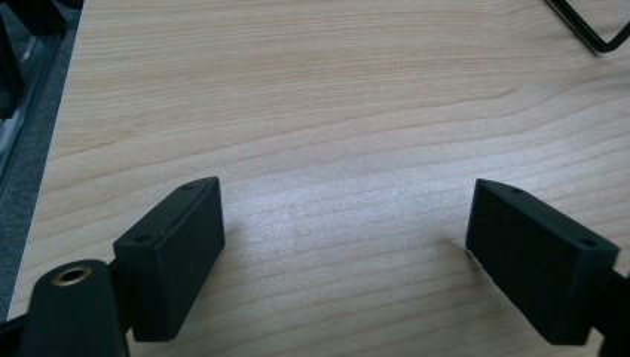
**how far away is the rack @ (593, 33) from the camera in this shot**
around 14.9 centimeters

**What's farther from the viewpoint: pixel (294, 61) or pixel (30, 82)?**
pixel (30, 82)

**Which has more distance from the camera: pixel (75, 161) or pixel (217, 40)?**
pixel (217, 40)

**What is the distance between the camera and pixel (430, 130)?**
around 12.6 centimeters

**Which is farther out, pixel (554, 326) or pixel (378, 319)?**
pixel (378, 319)

